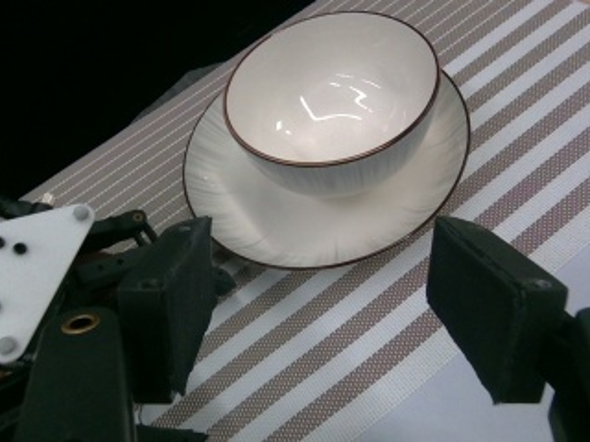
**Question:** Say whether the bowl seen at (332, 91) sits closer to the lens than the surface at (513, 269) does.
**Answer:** no

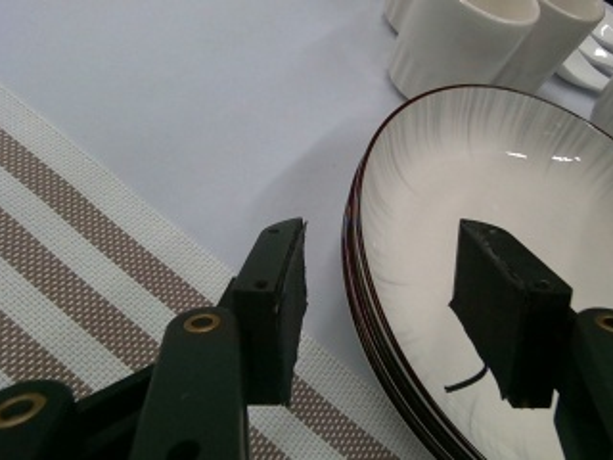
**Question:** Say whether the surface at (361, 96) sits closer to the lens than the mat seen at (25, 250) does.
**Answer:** no

